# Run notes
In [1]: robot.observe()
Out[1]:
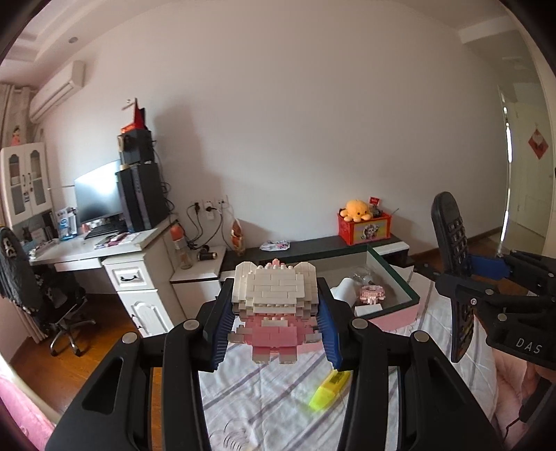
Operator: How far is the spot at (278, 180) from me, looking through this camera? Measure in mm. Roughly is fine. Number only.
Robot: 1353
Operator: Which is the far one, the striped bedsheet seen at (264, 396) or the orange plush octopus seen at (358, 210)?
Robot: orange plush octopus
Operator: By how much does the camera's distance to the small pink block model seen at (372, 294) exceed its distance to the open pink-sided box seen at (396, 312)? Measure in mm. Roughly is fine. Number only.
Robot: 71
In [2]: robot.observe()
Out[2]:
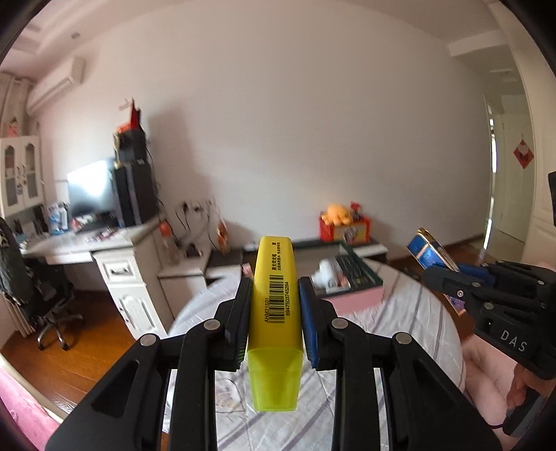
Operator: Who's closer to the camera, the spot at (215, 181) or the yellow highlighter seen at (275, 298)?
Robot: yellow highlighter seen at (275, 298)
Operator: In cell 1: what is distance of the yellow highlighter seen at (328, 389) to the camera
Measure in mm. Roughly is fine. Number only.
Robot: 214
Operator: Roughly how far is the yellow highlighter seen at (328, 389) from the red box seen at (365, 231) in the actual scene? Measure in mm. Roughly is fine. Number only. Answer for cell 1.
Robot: 1194
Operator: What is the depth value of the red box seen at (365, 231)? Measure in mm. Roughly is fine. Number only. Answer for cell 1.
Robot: 1275
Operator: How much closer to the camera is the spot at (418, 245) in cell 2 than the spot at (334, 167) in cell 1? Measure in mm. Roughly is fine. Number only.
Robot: 1204
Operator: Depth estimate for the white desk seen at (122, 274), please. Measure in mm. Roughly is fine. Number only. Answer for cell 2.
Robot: 918
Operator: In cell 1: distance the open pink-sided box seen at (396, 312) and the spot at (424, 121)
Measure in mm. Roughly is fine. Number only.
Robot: 1750
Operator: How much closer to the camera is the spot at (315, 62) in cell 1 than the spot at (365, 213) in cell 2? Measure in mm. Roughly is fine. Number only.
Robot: 478
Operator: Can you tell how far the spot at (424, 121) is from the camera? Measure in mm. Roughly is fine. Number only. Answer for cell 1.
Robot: 1265
